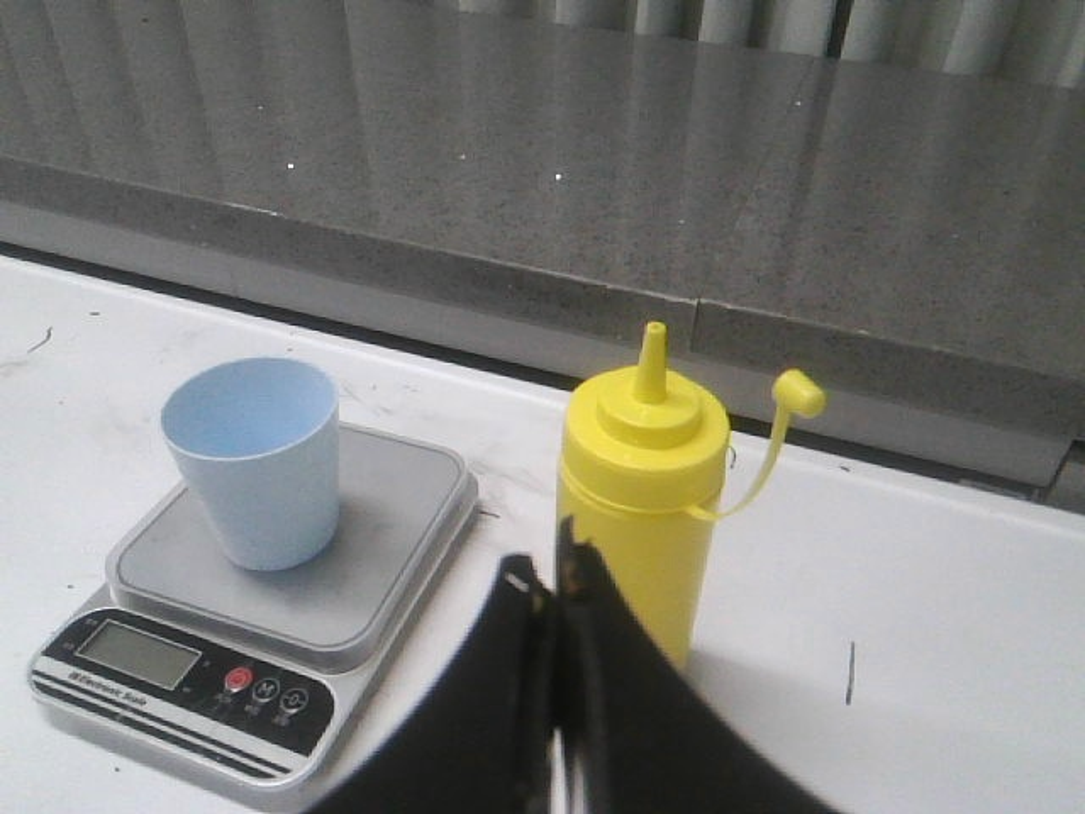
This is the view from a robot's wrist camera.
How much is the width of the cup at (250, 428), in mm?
In reality, the cup at (250, 428) is 66mm wide.
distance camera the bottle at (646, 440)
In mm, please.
The bottle at (646, 440) lies at roughly 292mm from the camera.
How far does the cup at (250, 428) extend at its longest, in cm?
The span of the cup at (250, 428) along its longest direction is 9.9cm.
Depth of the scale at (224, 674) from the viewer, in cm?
The scale at (224, 674) appears at a camera distance of 37.5cm.
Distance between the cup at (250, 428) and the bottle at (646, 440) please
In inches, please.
Taking depth into account, the cup at (250, 428) and the bottle at (646, 440) are 8.1in apart.
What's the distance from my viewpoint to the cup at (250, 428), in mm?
Measured from the camera, the cup at (250, 428) is 400mm away.
